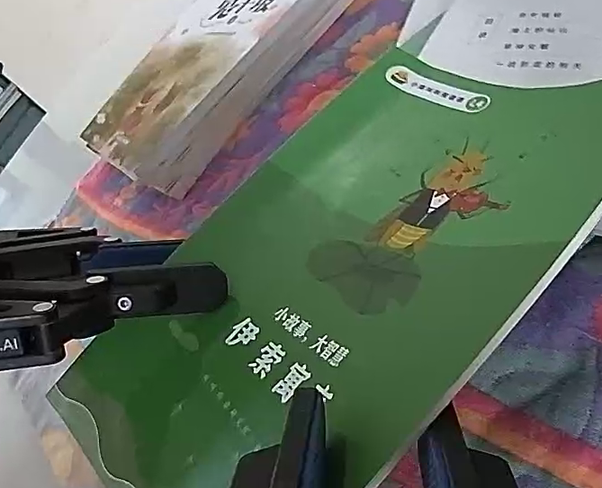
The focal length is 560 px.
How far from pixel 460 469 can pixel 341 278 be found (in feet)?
0.283

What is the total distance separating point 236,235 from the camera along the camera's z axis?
8.52 inches

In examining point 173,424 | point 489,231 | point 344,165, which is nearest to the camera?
point 489,231

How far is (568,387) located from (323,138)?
13.6cm

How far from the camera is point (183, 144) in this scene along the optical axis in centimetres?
33.9

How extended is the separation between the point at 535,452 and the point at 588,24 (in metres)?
0.188

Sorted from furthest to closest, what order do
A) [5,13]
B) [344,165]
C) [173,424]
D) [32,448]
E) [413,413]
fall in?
[5,13]
[32,448]
[344,165]
[173,424]
[413,413]

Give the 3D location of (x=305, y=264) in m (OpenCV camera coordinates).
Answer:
(0.001, 0.007, 0.182)

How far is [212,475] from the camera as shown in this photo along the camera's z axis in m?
0.149

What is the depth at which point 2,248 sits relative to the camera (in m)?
0.228

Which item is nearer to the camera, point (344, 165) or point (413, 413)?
point (413, 413)

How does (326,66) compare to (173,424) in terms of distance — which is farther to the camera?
(326,66)

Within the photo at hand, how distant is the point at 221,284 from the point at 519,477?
0.397 feet

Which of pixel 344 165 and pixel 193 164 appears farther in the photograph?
pixel 193 164

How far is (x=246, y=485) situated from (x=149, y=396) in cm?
10.4

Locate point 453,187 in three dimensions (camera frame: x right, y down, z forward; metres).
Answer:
(0.047, -0.018, 0.166)

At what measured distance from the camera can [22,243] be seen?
23.3cm

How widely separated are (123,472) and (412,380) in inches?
4.29

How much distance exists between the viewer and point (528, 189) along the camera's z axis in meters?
0.143

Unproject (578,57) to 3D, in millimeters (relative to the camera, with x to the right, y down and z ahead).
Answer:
(117, -82, 208)

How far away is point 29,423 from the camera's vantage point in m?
0.336

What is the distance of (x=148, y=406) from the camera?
0.594 feet

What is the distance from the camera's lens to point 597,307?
0.164 m
